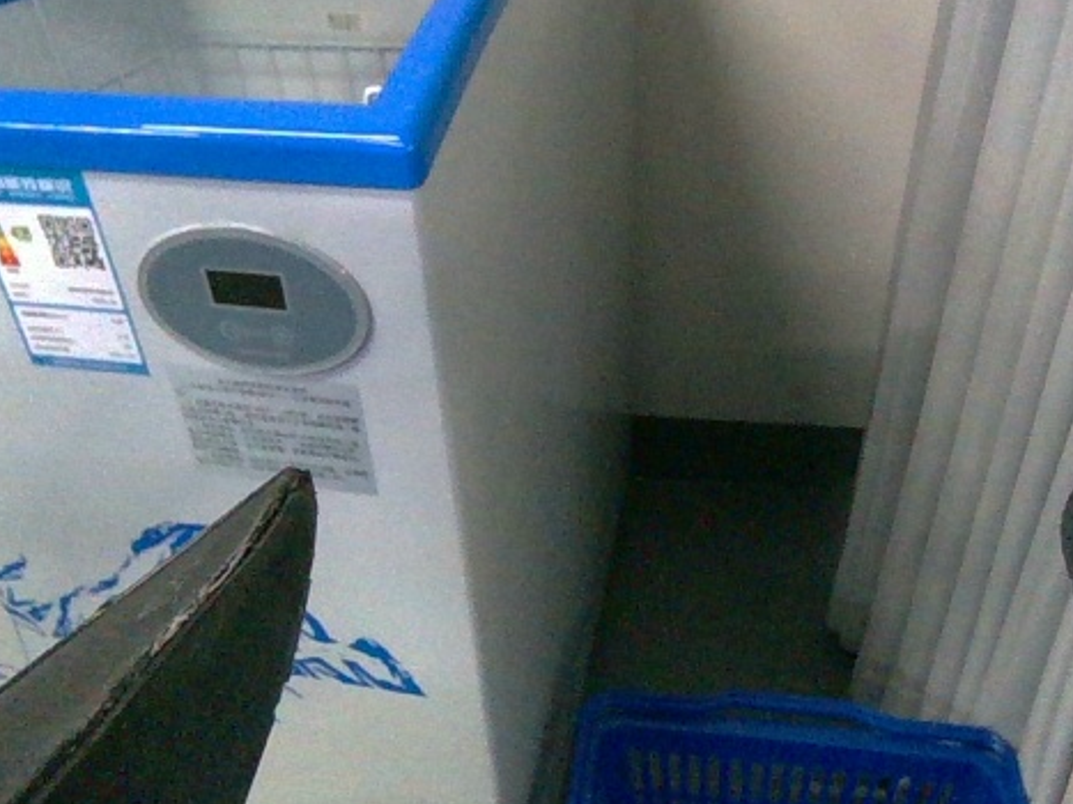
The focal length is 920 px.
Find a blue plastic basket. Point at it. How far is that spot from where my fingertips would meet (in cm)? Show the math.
Where the fingertips would meet: at (678, 505), depth ≈ 10.0 cm
Blue plastic basket: at (791, 775), depth ≈ 70.8 cm
Ahead = object depth − fingertip depth = 70.8 − 10.0 = 60.8 cm
Right of the fingertips ≈ 13.6 cm
Down from the fingertips ≈ 34.8 cm
Distance = √(ahead² + right² + down²) = √(60.8² + 13.6² + 34.8²) = 71.4 cm
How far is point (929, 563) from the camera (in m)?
0.78
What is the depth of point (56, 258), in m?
0.43
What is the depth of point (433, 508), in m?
0.47
